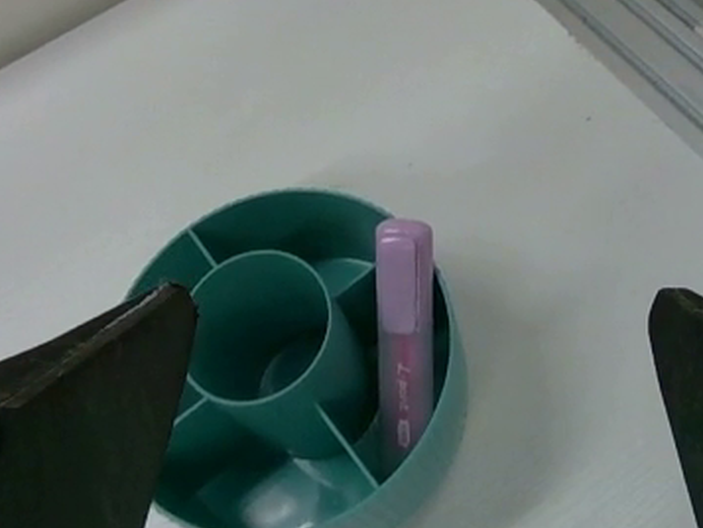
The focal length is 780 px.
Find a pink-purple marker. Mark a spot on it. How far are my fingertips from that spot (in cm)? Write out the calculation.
Where the fingertips would meet: at (416, 304), depth: about 14.9 cm
Pink-purple marker: at (404, 243), depth: about 29.7 cm
Forward = object depth - fingertip depth = 29.7 - 14.9 = 14.8 cm
Right of the fingertips: about -0.5 cm
Down from the fingertips: about -0.3 cm
Straight-line distance = sqrt(forward^2 + right^2 + down^2) = sqrt(14.8^2 + (-0.5)^2 + (-0.3)^2) = 14.8 cm
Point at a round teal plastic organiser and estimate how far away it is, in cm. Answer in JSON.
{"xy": [237, 483], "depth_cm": 35.7}
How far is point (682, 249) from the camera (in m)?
0.406
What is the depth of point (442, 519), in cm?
35.8
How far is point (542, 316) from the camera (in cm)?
40.0
